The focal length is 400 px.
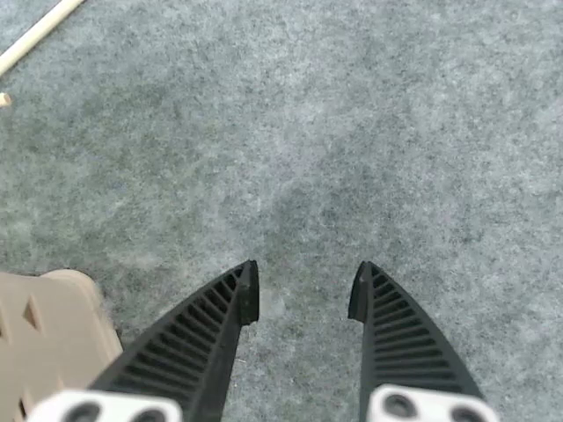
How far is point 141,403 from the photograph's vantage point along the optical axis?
0.07 m

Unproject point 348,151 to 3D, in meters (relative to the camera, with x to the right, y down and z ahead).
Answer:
(0.033, -0.026, 0.186)

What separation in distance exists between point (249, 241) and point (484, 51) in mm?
146

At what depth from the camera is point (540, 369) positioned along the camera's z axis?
165 millimetres

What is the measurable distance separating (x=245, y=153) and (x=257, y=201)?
0.078 feet

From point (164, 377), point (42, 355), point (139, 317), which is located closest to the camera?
point (164, 377)

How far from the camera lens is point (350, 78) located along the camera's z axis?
7.62 inches

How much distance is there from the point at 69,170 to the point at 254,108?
3.55 inches

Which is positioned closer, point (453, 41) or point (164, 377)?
point (164, 377)

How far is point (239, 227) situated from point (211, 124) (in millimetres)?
51

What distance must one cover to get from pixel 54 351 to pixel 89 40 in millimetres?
149

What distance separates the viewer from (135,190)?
18.2 cm

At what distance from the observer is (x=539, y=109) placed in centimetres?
18.9

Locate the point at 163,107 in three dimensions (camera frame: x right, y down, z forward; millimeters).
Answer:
(-55, -48, 191)

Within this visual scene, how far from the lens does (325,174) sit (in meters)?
0.18

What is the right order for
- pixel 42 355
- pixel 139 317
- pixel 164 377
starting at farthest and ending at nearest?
1. pixel 139 317
2. pixel 42 355
3. pixel 164 377

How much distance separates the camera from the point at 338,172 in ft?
0.60

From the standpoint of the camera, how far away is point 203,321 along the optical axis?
0.10m

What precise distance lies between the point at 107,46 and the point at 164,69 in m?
0.03

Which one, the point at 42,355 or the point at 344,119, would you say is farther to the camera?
the point at 344,119

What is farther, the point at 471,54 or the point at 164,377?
the point at 471,54

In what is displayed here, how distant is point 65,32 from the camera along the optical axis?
200 mm

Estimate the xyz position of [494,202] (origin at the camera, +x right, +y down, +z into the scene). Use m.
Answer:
(0.097, -0.002, 0.180)
